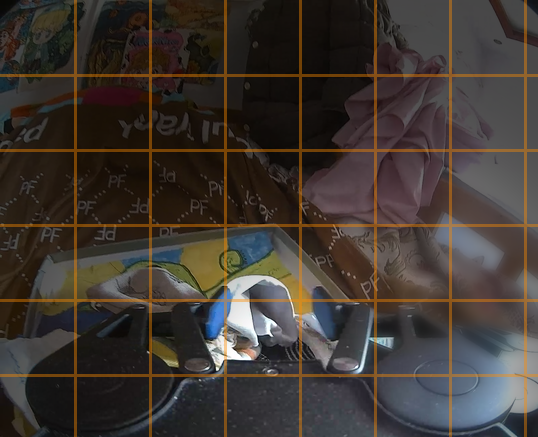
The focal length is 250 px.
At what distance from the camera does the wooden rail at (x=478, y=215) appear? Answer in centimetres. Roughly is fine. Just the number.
31
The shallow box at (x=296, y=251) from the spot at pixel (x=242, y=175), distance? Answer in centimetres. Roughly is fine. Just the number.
18
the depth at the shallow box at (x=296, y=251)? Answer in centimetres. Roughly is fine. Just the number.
35
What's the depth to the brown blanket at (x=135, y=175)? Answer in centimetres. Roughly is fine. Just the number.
37
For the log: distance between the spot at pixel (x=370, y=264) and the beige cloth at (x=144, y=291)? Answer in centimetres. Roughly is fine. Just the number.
27
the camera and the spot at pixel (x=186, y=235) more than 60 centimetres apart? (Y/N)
N.
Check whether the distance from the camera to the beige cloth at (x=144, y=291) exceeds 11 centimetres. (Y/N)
Y.
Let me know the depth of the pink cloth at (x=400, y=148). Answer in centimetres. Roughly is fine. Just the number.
36
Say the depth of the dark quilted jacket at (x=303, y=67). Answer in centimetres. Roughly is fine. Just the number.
55
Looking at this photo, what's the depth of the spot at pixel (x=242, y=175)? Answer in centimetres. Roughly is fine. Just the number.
44
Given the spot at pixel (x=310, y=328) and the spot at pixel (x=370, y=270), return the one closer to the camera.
spot at pixel (x=310, y=328)
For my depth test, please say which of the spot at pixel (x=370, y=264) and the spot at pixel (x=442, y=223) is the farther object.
spot at pixel (x=442, y=223)
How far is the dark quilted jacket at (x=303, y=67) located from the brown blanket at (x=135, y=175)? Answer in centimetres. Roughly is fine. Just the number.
49
